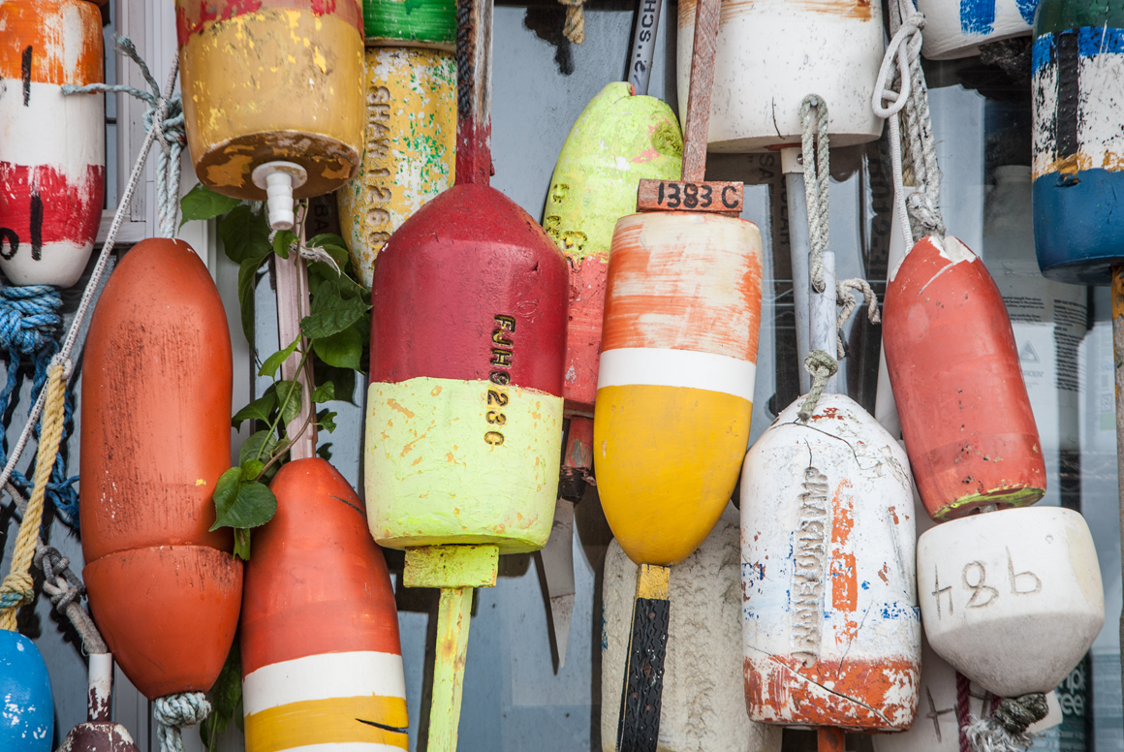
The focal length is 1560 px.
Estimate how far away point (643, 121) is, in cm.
130.9
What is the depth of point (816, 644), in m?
1.158
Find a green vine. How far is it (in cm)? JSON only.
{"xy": [316, 346], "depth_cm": 128.4}
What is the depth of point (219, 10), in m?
1.163
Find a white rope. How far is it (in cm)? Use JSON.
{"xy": [816, 182], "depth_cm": 132.5}
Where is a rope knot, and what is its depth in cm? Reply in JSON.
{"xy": [1007, 725], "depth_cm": 115.8}
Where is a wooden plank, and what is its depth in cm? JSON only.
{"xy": [690, 197], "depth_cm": 123.1}
